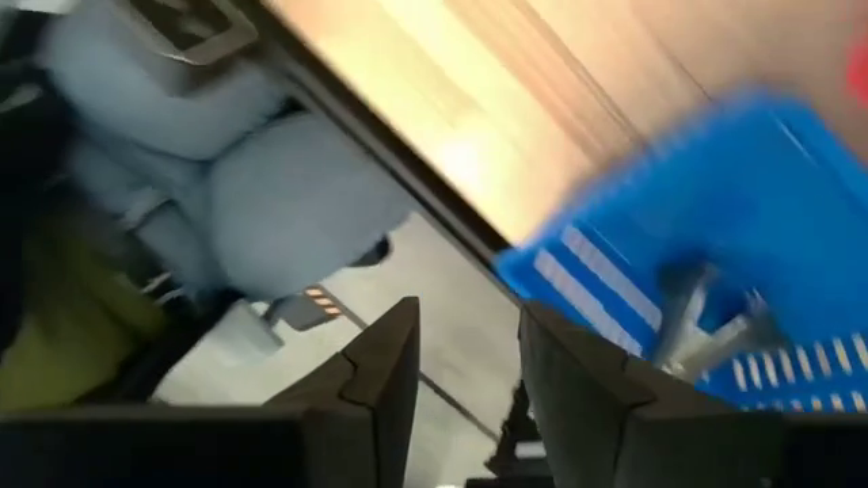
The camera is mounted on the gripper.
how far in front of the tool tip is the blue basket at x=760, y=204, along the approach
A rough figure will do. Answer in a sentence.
Moving straight along its axis, the tool tip reaches the level of the blue basket at x=760, y=204 after 0.08 metres.
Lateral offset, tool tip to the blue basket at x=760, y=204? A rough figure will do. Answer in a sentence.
Relative to the jaws, the side-to-side position of the blue basket at x=760, y=204 is 0.13 metres right.
